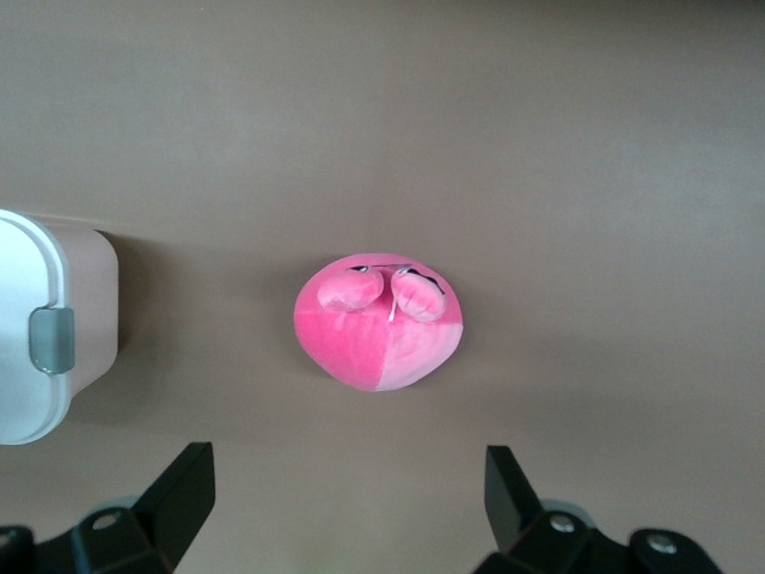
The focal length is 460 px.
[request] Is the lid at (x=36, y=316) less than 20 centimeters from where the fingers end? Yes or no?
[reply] No.
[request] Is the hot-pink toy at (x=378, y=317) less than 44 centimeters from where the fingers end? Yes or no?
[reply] Yes.
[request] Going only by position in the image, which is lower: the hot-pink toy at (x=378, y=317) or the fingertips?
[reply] The fingertips.
